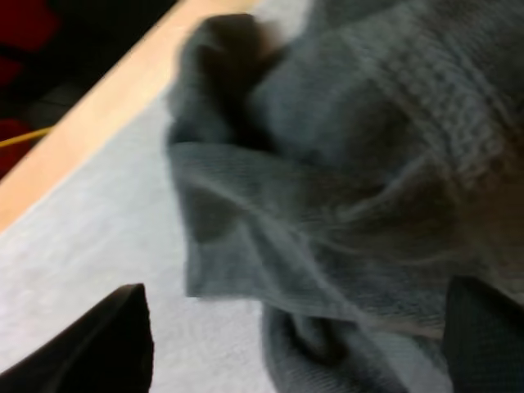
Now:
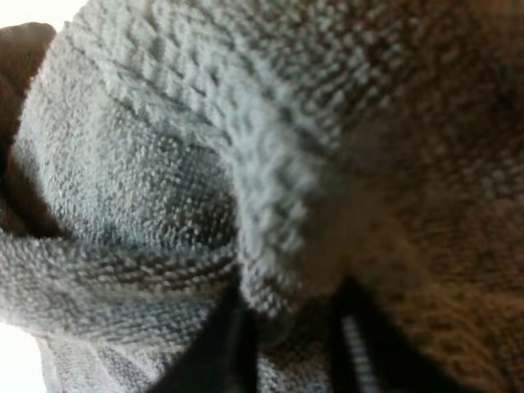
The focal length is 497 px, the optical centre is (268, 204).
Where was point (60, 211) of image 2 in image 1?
[281, 137]
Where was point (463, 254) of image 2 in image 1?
out of view
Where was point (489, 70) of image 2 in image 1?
out of view
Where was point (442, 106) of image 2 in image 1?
out of view
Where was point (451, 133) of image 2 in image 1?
out of view
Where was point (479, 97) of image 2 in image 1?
out of view
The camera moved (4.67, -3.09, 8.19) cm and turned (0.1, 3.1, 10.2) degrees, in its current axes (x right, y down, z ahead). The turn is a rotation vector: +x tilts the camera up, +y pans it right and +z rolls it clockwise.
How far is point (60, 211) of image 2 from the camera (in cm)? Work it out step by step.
Match in image 1: (281, 137)
Lens distortion: small
Corrected for the turn = (281, 137) rotated by (-0.1, -3.1, -10.2) degrees = (242, 139)
Shift in x = 242 - 60 = 182 px
Pixels from centre = 242 - 268 = -26 px
Depth = (focal length * move right - pixels from centre * move ahead) / shift = (497 * 4.67 - (-26) * 8.19) / 182 = (2320.99 - (-212.94)) / 182 = 2533.93 / 182 = 13.9 cm
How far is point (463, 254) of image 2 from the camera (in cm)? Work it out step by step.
Match in image 1: out of view, so can't triangulate
Depth by eye ~ 11.3 cm
